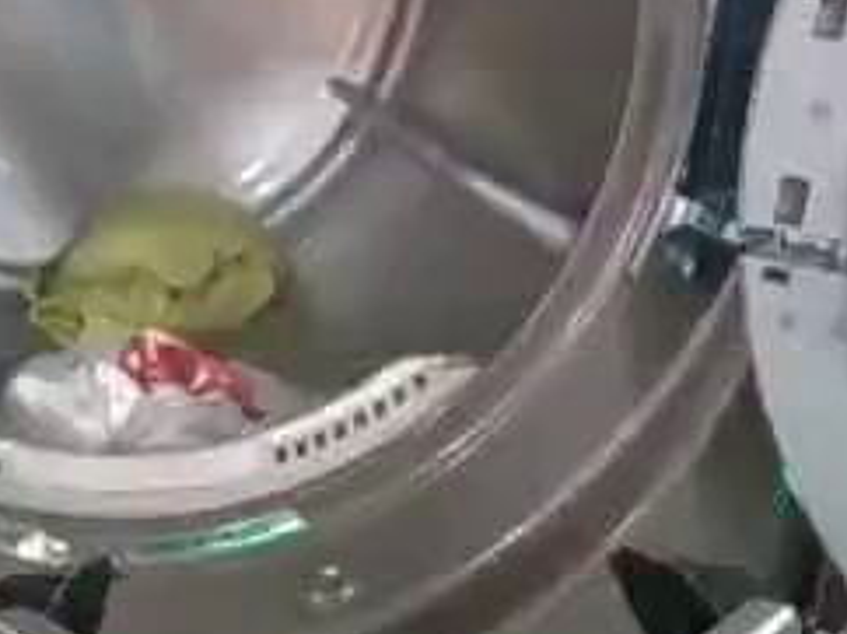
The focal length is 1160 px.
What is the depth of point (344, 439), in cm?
6.9
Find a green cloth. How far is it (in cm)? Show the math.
Pixel: (169, 264)
Endpoints: (35, 278), (279, 259)
Span in the image = sqrt((279 - 35)**2 + (278 - 259)**2) = 245 px
Physical span ~ 2.7 cm
Distance = focal length * physical span / span in the image = 1160 * 2.7 / 245 = 12.8 cm
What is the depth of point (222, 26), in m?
0.133
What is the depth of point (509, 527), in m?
0.067
